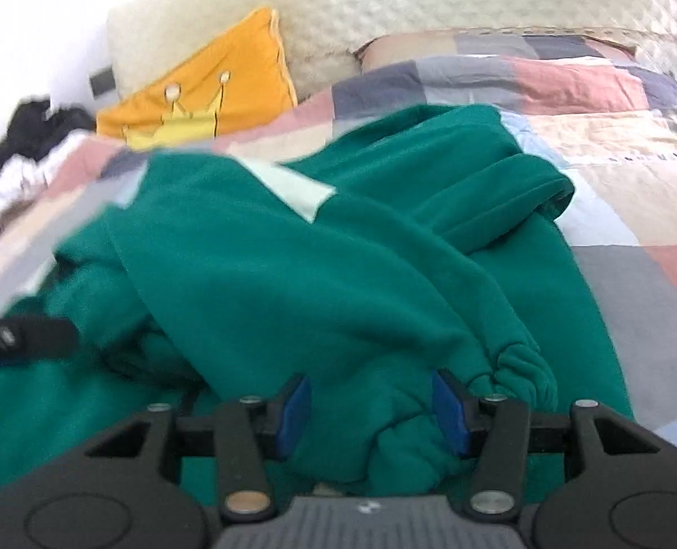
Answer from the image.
Input: From the camera, how far is the spot at pixel (635, 261)? Report lengths in m. Number only.
Output: 0.281
Input: Give me the range from the camera to the spot at pixel (142, 427). Report lengths in m. Number only.
Output: 0.081
Input: How much distance separates the camera from the spot at pixel (443, 261)? Report lengths in m. Number only.
Output: 0.216
Input: Judge whether the spot at pixel (203, 187) lies more than 0.81 m away from the camera.
Output: No
